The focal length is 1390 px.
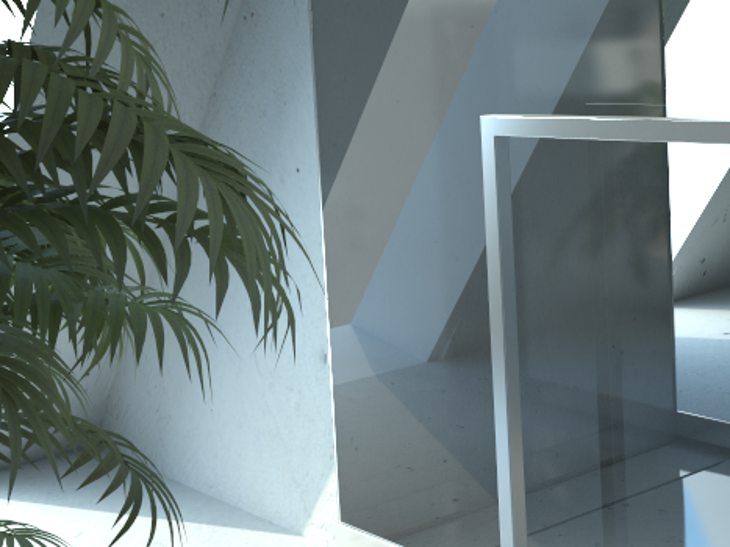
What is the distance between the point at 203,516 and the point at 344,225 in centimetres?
78

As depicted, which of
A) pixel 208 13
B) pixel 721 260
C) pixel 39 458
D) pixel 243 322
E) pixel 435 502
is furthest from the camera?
pixel 39 458

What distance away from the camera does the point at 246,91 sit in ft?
9.01

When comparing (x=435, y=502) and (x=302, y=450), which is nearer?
(x=435, y=502)

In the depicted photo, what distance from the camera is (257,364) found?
9.39ft

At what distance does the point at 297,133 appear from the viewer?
263 cm

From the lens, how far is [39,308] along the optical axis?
1.09 meters

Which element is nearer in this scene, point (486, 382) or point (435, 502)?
point (486, 382)

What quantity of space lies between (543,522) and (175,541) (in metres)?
0.88

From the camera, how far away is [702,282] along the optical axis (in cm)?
193

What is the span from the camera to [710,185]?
1891 millimetres

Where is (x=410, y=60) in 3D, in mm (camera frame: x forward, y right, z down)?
(2340, 77, -363)

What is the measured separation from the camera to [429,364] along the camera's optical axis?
2.43m

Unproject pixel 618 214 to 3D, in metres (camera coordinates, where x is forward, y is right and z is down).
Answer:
(2.03, 0.37, -0.09)

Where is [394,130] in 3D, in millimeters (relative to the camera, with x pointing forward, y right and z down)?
(2403, 52, -249)

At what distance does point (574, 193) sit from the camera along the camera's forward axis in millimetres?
2092

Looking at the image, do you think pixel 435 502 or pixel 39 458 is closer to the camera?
pixel 435 502

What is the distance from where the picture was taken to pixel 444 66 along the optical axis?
7.47 ft

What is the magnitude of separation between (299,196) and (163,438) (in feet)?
2.77

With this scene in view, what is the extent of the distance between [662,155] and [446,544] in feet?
2.84

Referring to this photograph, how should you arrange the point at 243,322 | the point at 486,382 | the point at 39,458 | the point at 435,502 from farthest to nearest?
the point at 39,458 → the point at 243,322 → the point at 435,502 → the point at 486,382

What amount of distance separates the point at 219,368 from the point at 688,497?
1.24 metres

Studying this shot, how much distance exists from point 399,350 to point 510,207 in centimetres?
51
